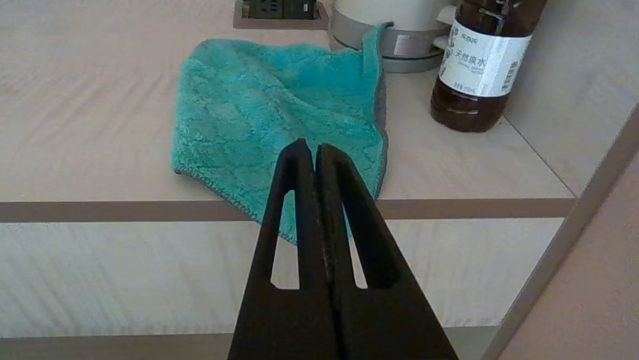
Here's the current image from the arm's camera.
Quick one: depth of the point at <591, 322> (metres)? 0.380 m.
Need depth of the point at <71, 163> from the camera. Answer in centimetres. 34.2 cm.
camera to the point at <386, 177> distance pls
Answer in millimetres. 353 mm.
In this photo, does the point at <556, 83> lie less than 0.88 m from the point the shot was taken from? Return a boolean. True
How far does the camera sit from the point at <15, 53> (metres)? 0.490 m.
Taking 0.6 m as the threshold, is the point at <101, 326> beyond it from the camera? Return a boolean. False
